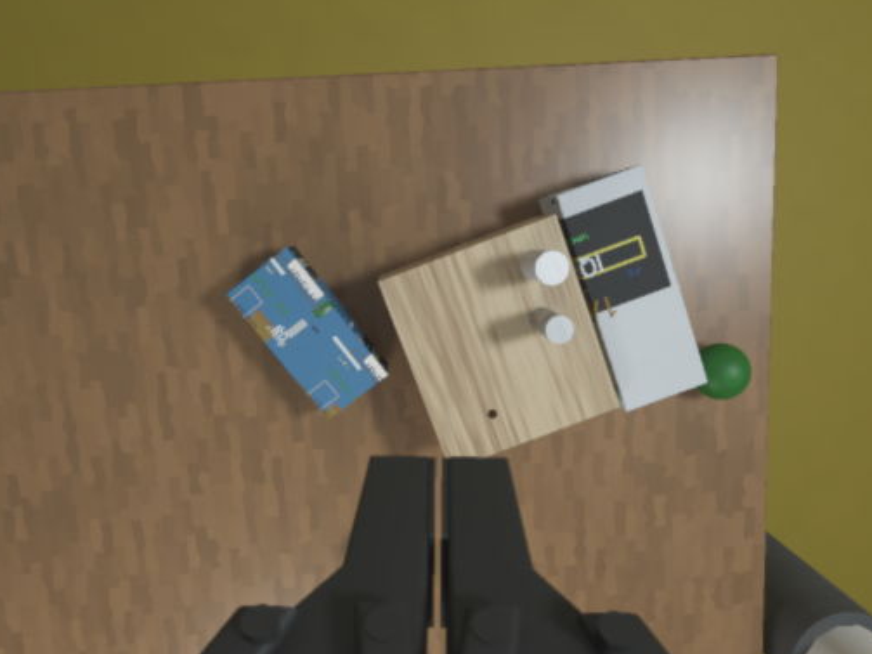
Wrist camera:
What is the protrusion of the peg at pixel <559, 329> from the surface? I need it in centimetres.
5
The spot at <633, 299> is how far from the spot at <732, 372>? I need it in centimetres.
10
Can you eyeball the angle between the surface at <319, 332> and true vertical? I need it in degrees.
90
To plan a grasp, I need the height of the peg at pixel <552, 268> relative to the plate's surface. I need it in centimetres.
5
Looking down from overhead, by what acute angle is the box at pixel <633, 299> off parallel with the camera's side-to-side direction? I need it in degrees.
70
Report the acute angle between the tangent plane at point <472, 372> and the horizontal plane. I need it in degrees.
0
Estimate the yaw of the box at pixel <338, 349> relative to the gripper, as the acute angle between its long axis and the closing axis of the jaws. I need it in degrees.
52
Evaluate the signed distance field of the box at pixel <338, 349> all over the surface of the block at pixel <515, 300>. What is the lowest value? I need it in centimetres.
2
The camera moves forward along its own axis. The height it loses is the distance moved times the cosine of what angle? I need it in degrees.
8
